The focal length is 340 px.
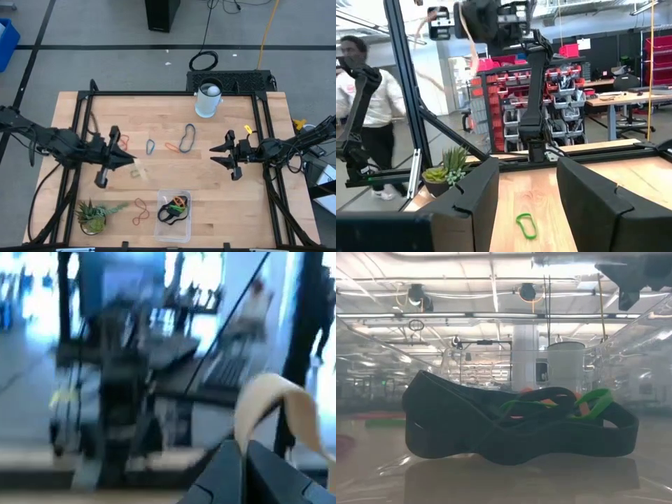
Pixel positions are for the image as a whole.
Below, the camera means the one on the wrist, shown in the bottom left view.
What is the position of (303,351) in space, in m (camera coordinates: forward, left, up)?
(0.621, -0.257, 0.051)

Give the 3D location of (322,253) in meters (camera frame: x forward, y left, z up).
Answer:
(0.563, -0.266, 0.214)

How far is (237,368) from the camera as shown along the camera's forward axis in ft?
4.507

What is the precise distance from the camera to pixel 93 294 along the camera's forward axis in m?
1.196

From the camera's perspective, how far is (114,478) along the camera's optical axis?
75.9cm

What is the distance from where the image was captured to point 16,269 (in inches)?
183.17

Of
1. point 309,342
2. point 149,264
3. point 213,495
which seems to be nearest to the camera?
point 213,495

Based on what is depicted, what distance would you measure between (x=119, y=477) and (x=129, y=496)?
0.056 metres

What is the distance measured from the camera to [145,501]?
27.71 inches

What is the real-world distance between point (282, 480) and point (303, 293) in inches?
23.21

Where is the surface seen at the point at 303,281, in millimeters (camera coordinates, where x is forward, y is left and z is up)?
(588, -240, 171)

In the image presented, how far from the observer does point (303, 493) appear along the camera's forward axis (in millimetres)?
66

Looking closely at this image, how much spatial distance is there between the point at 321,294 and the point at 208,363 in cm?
92.0

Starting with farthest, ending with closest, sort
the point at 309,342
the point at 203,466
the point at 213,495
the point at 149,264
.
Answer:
the point at 149,264
the point at 203,466
the point at 309,342
the point at 213,495

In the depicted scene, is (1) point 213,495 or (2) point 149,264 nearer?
(1) point 213,495

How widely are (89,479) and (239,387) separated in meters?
0.630

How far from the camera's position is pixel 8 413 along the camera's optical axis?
308.4 cm

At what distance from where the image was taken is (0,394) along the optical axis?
3512mm

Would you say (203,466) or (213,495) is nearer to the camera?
(213,495)

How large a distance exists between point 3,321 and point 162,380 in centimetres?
419.7

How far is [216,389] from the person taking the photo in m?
1.187
